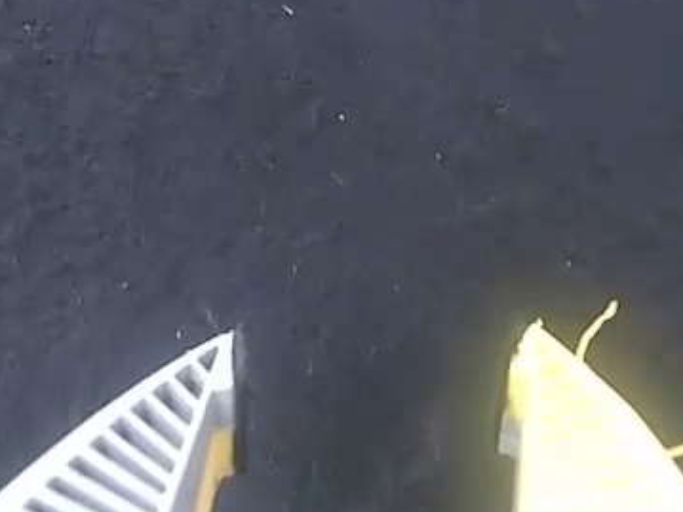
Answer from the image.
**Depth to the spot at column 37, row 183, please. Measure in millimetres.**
~213 millimetres

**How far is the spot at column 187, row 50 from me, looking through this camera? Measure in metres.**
~0.242 metres

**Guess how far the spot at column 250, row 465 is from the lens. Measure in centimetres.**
~19.2 centimetres

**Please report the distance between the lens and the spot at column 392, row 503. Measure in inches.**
~7.7 inches

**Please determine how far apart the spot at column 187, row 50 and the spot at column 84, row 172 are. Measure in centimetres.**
~4.9 centimetres

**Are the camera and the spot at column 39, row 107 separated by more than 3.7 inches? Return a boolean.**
True

